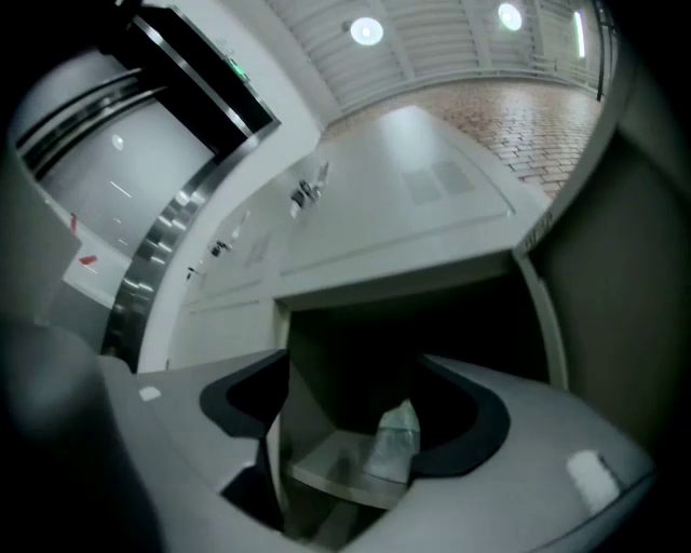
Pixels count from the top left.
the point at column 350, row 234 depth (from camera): 17.1 centimetres
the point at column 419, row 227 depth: 13.4 centimetres
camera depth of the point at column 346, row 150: 29.7 centimetres
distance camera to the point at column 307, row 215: 23.5 centimetres
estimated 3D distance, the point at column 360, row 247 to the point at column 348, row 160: 21.6 centimetres
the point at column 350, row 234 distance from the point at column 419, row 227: 7.1 centimetres
